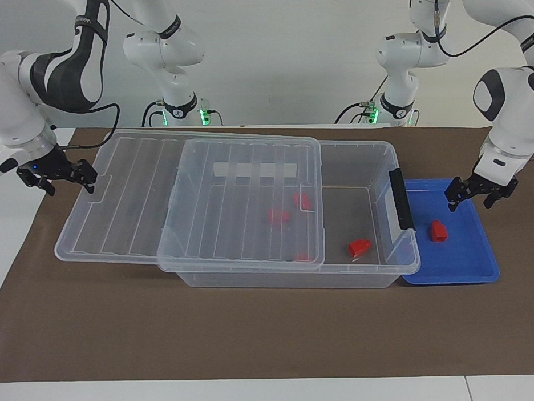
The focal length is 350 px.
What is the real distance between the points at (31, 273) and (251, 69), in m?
1.292
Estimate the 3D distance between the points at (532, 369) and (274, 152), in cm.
80.3
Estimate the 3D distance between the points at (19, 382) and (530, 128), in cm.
115.7
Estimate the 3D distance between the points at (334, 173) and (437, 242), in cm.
37.0
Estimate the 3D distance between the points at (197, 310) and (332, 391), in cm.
36.9
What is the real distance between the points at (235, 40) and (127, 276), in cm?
118.3
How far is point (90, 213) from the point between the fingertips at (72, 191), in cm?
9.3
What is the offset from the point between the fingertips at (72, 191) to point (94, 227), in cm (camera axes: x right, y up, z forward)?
8.3, -8.3, -5.4
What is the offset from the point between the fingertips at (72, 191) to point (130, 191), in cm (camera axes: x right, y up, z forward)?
13.7, 0.0, 0.6
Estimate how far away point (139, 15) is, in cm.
99.2
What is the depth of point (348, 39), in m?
1.653
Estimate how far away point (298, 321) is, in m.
0.858
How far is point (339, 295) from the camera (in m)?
0.899
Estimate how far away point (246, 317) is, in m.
0.861
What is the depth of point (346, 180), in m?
1.115
